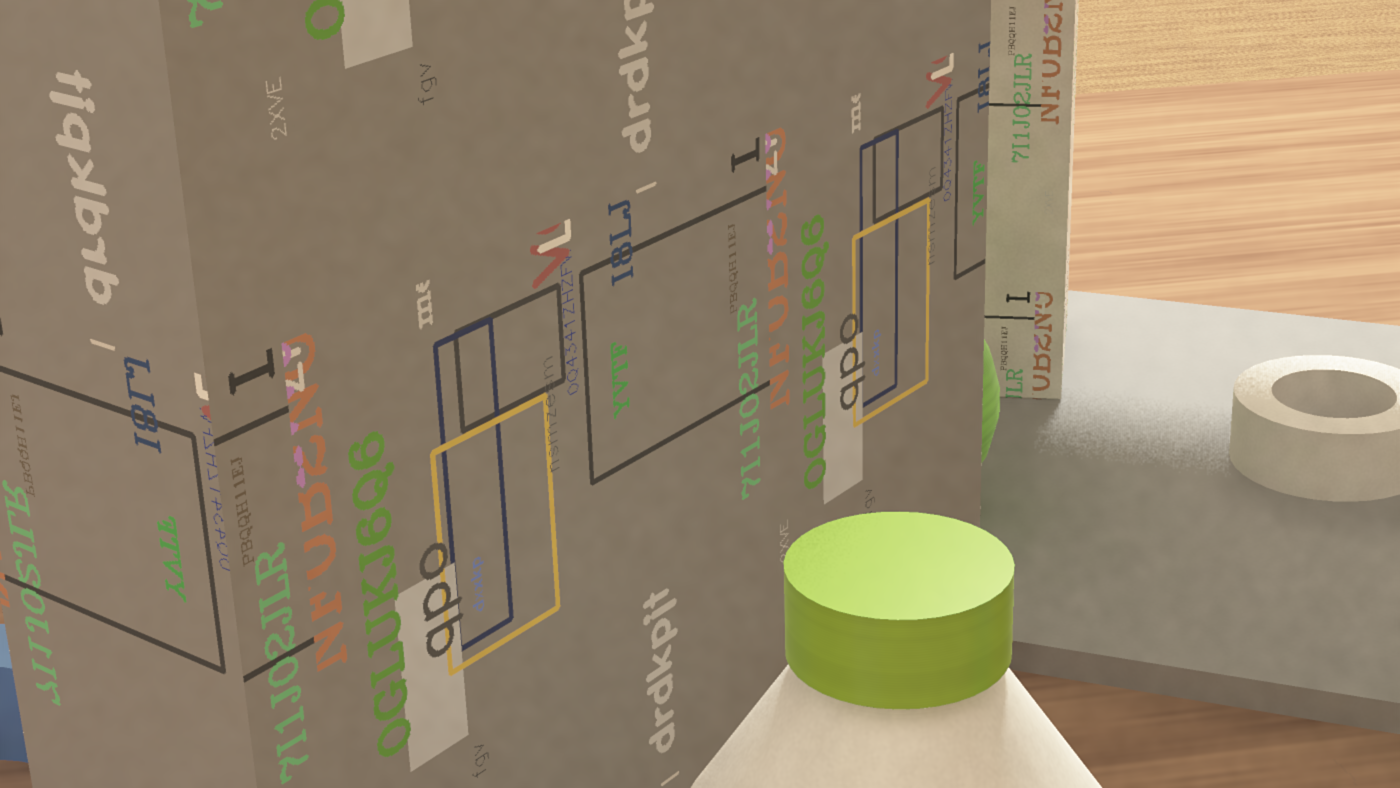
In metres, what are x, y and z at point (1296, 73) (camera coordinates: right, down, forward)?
(1.071, -0.575, 4.175)

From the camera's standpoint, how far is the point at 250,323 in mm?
311

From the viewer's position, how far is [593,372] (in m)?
0.373

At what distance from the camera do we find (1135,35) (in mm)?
4442

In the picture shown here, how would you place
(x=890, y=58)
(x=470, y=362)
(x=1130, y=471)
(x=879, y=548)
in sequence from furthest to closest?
(x=1130, y=471) > (x=890, y=58) > (x=470, y=362) > (x=879, y=548)

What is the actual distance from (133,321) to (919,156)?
0.176 m

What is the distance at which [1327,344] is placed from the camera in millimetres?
690

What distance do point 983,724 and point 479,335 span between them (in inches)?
3.91

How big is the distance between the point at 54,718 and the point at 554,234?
0.108m

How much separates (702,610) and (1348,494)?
0.802 ft

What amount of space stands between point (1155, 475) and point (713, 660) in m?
0.226

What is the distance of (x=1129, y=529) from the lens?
0.584 m

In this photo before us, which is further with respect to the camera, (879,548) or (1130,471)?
(1130,471)

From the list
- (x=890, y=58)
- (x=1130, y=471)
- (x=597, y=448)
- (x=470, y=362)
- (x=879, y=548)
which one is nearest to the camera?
(x=879, y=548)

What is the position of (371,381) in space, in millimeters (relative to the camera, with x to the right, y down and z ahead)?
(-47, -2, 332)

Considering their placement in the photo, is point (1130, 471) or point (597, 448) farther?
point (1130, 471)

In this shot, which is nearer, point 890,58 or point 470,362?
point 470,362

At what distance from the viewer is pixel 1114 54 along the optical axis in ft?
14.188

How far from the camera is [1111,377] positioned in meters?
0.672

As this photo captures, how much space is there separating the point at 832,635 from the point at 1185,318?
441 mm

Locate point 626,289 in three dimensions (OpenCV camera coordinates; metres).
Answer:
(-0.012, -0.017, 0.375)

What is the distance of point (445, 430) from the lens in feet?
1.140

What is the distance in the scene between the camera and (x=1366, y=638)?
1.743 feet
